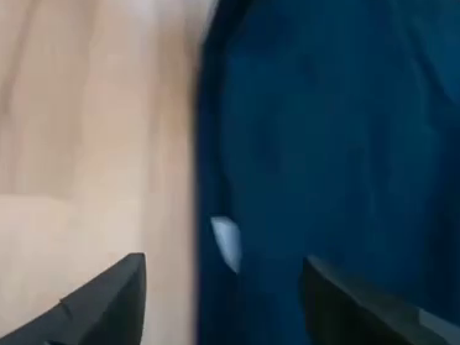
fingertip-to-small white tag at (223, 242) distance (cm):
2.0
